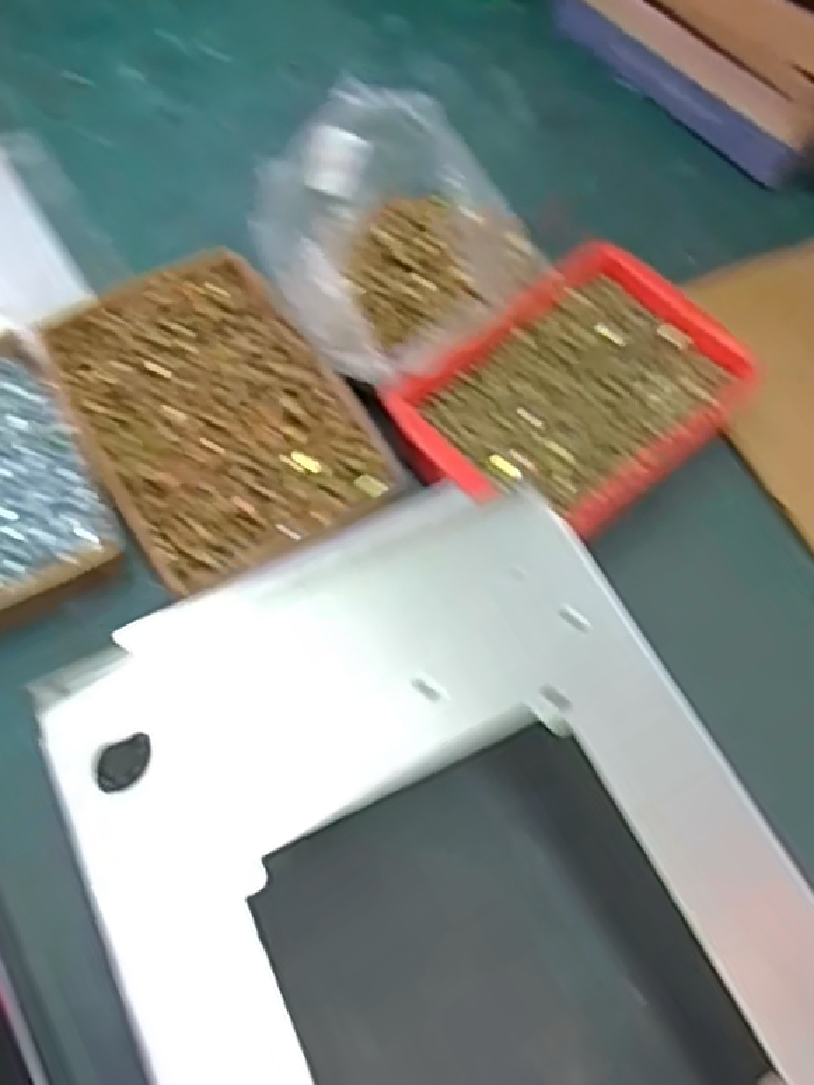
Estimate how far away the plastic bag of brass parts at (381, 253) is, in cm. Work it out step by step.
Endpoints: (333, 87), (494, 314)
True size: about 17.4 cm
Size in pixels = sqrt((494 - 333)^2 + (314 - 87)^2) = 278 px
Focal length: about 1020 px
Depth = focal length * true size / size in pixels = 1020 * 17.4 / 278 = 63.8 cm
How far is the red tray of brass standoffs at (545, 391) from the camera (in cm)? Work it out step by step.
Endpoints: (427, 478), (666, 278)
True size: about 18.5 cm
Size in pixels = sqrt((666 - 427)^2 + (478 - 278)^2) = 312 px
Depth = focal length * true size / size in pixels = 1020 * 18.5 / 312 = 60.5 cm
